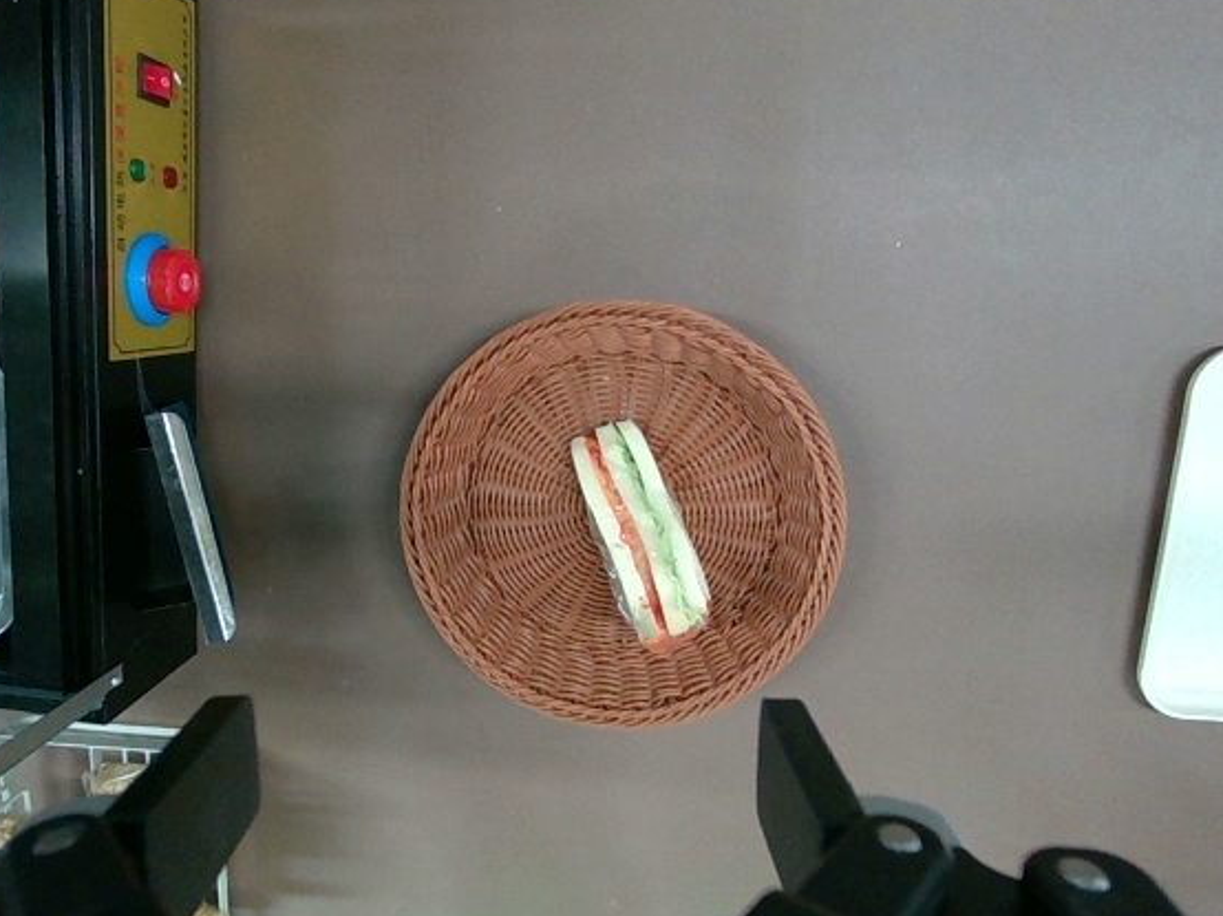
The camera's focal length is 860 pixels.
Prompt: If someone assumed the round brown wicker basket located at 500,548 was exactly as large as the sandwich, would they underestimate or overestimate the size of the round brown wicker basket located at 500,548?
Response: underestimate

Prompt: Lit by the same flash from equal distance, which of the round brown wicker basket located at 500,548 or the sandwich would block more of the light?
Response: the round brown wicker basket

